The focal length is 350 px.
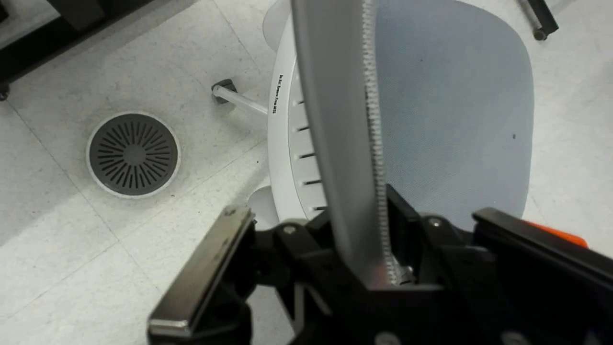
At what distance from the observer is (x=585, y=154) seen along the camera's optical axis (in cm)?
140.0

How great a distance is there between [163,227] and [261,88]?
0.502 m

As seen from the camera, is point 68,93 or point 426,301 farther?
point 68,93

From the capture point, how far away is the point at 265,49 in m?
1.081

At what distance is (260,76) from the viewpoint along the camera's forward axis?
1.077 m

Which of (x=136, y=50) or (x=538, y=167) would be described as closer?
(x=136, y=50)

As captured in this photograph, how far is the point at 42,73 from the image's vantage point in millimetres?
936

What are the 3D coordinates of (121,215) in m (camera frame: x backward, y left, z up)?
(-0.982, 0.513, -0.122)

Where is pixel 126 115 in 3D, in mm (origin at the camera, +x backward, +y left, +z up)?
(-981, 500, 158)

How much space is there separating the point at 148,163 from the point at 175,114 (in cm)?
15.9

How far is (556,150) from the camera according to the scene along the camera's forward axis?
4.482ft

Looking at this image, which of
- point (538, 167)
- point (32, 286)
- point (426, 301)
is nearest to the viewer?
point (426, 301)

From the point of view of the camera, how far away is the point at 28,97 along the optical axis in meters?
0.928

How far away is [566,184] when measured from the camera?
1380 mm

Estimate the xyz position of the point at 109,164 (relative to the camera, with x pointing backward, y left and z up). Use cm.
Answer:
(-97.1, 54.1, 2.3)

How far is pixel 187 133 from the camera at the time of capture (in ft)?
3.366

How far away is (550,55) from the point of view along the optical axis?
4.434 ft

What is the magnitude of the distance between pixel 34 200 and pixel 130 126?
31.1 centimetres

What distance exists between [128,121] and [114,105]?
2.26 inches

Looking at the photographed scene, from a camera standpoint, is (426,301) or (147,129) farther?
(147,129)

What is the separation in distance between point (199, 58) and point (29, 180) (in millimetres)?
560

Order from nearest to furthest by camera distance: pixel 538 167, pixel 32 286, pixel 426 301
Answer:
pixel 426 301 < pixel 32 286 < pixel 538 167

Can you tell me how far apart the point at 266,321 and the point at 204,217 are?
0.378 meters
